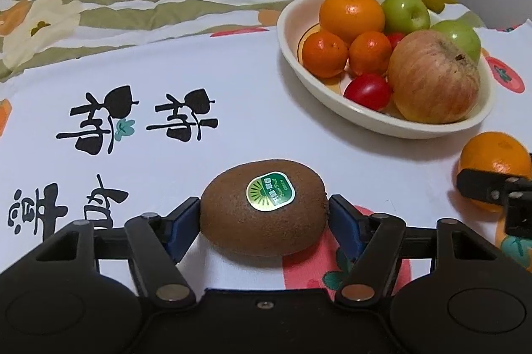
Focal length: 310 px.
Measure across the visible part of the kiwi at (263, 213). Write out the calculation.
Actual size ≈ 4.5 cm
Edges: (263, 160), (263, 255)
Size in the image = 255 - 160 = 95 px
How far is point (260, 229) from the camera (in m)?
0.13
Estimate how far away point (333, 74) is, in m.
0.24
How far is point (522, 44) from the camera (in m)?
0.34
